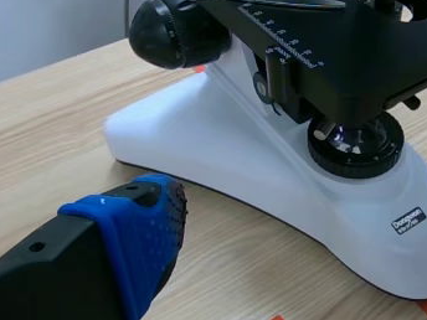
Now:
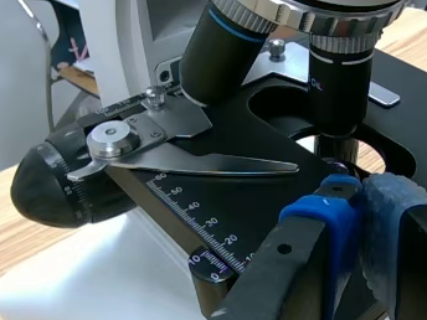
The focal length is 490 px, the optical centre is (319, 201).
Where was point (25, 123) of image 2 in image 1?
[104, 30]
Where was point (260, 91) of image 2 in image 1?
out of view
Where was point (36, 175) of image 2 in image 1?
[149, 20]
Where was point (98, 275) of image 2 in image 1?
[184, 117]
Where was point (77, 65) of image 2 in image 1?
out of view
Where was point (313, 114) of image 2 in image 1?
out of view
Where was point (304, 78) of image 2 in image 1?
out of view
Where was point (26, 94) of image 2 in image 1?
[106, 2]
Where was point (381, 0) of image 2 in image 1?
out of view
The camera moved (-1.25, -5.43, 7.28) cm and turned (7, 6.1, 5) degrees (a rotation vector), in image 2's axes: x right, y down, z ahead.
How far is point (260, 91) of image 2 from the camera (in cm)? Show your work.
In image 1: out of view, so can't triangulate
Depth by eye ≈ 21.3 cm
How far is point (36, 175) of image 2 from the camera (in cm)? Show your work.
In image 1: (149, 20)
Lens distortion: small
Corrected for the turn = (149, 20) rotated by (-7, -6.1, -5) degrees = (82, 97)
Disparity in y = 97 - 175 = -78 px
Pixels from centre = 97 - 201 = -104 px
Depth = (focal length × move down - pixels from centre × move ahead) / disparity = (490 × (-5.43) - (-104) × 7.28) / (-78) = (-2660.7 - (-757.12)) / (-78) = -1903.58 / (-78) = 24.4 cm
